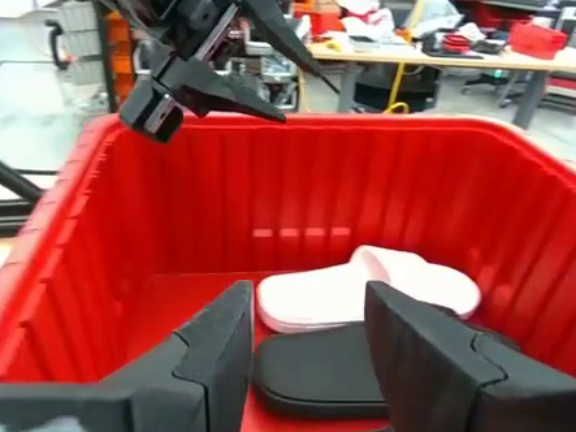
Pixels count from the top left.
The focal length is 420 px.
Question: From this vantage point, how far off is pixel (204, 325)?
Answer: 0.08 m

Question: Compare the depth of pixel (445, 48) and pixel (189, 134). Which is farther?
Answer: Pixel (445, 48)

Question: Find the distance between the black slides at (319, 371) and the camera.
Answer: 0.37 m

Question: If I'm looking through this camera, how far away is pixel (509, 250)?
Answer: 0.43 m

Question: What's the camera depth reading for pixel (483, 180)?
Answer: 0.46 m

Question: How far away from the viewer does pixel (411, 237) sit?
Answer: 0.52 m

